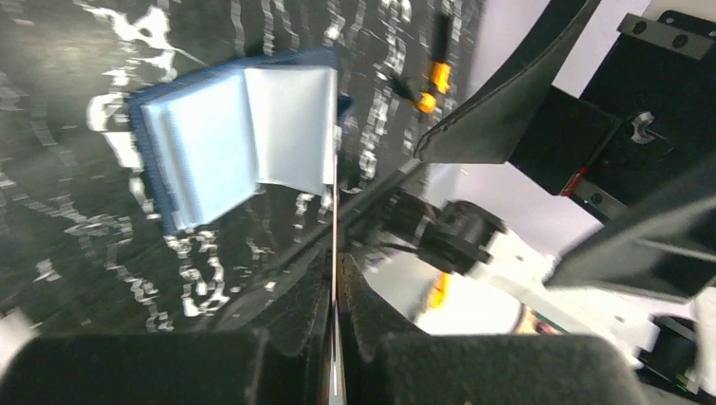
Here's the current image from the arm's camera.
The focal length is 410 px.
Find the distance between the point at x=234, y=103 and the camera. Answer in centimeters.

27.3 cm

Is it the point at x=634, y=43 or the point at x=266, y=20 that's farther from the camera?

The point at x=266, y=20

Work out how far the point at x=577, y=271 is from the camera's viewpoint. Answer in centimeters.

15.4 cm

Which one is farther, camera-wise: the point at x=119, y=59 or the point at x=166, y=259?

The point at x=166, y=259

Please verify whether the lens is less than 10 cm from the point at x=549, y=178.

No

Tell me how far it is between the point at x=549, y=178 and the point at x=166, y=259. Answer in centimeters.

26.3 cm

